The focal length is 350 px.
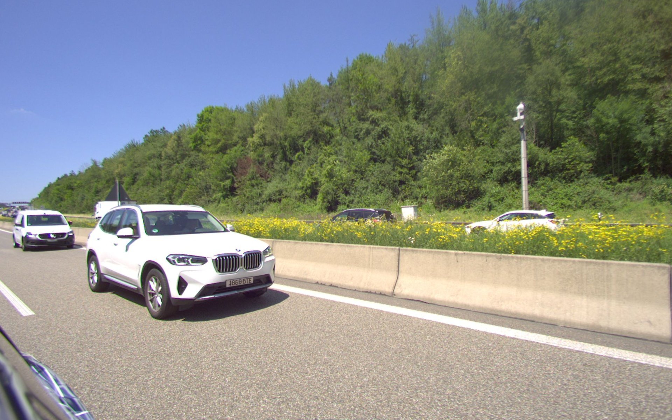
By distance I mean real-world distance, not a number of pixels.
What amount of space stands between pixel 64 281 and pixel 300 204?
40052mm

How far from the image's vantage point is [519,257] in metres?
4.93

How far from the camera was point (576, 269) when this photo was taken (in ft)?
14.7

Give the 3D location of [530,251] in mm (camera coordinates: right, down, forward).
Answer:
(2941, 610, 5135)

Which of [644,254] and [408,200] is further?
[408,200]

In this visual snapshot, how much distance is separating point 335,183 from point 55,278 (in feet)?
115

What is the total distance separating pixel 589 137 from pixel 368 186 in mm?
21926

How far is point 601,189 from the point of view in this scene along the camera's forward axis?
26.4 meters

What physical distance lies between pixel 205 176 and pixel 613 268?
2926 inches

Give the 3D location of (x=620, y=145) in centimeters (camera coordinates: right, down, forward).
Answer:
(2232, -478, 2689)

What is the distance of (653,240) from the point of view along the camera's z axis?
4.43 metres

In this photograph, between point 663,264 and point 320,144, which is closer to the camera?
point 663,264

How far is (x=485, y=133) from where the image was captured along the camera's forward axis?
129ft

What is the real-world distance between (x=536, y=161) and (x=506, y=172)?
2.45 m

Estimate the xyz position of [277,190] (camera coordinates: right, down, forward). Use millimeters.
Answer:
(-8240, -2701, 53507)

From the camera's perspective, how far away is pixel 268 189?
188ft

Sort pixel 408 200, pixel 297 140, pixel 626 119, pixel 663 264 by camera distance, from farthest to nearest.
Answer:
pixel 297 140
pixel 408 200
pixel 626 119
pixel 663 264

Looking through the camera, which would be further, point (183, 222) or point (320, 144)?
point (320, 144)

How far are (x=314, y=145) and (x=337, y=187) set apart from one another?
1315 centimetres

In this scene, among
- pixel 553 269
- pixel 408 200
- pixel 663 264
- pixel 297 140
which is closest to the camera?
pixel 663 264

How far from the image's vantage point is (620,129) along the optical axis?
26344mm

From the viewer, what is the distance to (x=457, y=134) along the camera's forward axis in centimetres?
3838

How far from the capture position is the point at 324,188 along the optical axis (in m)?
42.1
